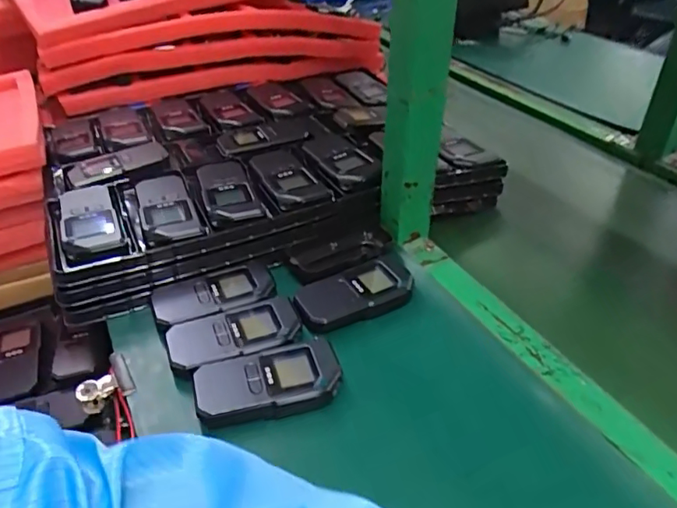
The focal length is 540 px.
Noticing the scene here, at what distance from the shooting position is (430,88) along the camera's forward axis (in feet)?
1.673

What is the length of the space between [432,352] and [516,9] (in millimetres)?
895

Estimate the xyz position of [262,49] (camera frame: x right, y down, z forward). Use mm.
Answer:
(-116, -312, 826)

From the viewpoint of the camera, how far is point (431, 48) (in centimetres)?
48.0

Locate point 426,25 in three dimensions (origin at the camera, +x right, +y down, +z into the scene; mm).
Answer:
(74, -193, 465)

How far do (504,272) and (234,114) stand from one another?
1.435 ft

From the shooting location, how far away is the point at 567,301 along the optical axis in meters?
0.780

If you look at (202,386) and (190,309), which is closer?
(202,386)

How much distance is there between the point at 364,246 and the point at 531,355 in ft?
0.649

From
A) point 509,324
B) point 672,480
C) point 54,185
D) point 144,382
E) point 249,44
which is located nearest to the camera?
point 672,480

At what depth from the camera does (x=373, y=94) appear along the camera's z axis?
2.595 ft

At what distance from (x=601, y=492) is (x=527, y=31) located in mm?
990

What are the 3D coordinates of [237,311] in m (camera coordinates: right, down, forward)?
(-0.093, 0.052, 0.493)

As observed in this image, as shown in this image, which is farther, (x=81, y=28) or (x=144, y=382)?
(x=81, y=28)

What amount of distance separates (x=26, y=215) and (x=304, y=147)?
1.096ft

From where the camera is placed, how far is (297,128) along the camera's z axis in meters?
0.700

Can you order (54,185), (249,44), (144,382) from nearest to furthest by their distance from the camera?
(144,382)
(54,185)
(249,44)

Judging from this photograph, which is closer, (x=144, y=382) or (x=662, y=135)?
(x=144, y=382)

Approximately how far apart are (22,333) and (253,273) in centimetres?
27.5

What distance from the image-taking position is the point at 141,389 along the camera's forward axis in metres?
0.444

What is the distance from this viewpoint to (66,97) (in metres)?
0.769

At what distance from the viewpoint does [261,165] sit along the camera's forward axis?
0.631m

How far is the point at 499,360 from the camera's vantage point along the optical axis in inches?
18.29
